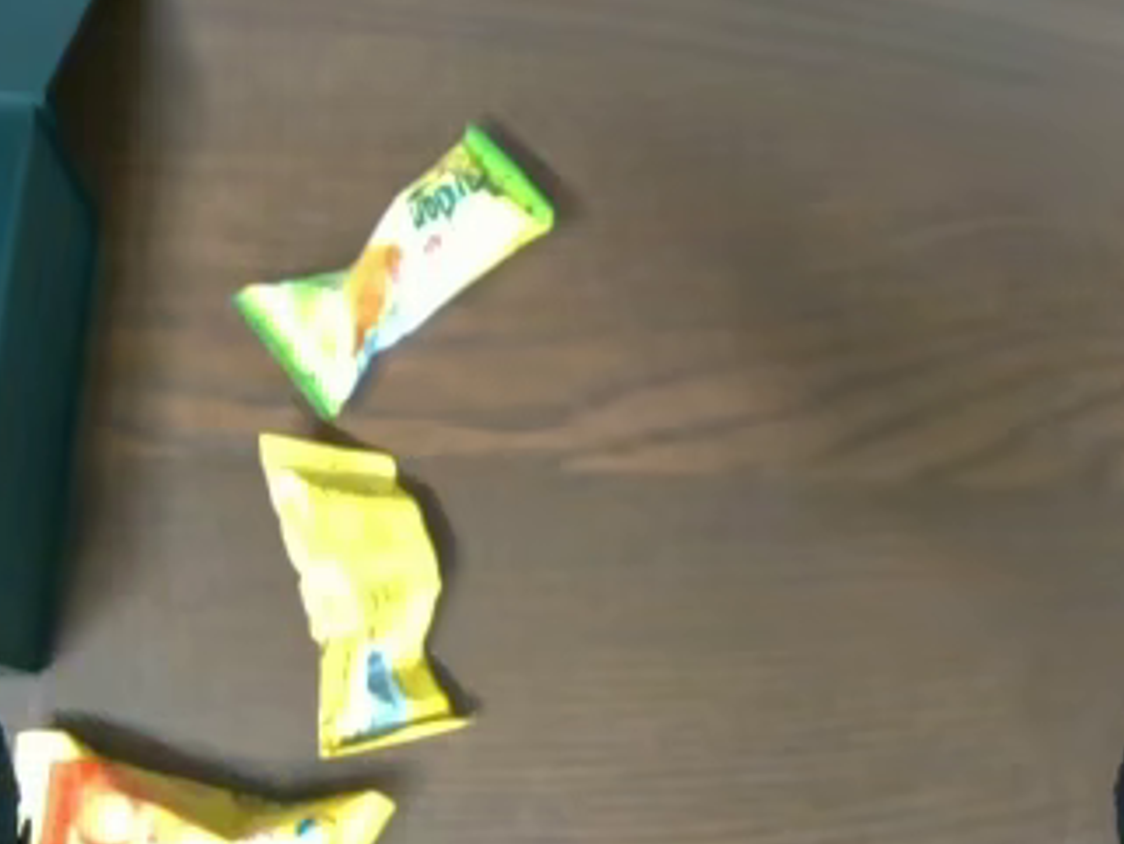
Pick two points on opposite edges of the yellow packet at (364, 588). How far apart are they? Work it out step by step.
Real size ≈ 10.5 cm
Edge pixels: (337, 449), (395, 741)
Size in pixels = √((395 - 337)² + (741 - 449)²) = 298 px
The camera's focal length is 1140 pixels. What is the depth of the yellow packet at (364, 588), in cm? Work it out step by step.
Depth = focal length · real size / size in pixels = 1140 · 10.5 / 298 = 40.2 cm
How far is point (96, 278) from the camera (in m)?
0.442
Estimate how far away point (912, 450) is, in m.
0.458
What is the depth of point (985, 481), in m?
0.457
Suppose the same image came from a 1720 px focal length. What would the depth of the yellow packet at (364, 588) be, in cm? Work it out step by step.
Depth = focal length · real size / size in pixels = 1720 · 10.5 / 298 = 60.6 cm
